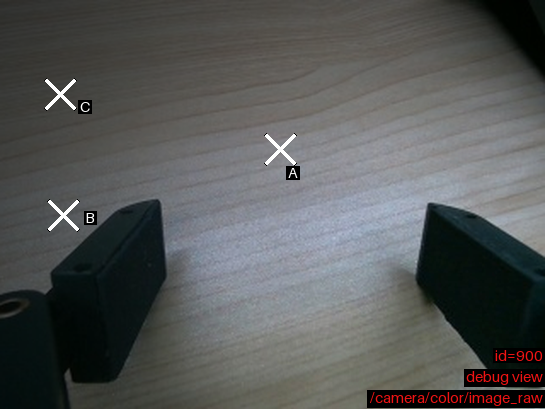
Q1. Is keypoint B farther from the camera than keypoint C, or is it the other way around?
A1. keypoint C

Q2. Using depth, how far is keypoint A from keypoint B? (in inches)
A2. ~3 inches

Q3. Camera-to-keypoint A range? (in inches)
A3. I'd estimate 5 inches.

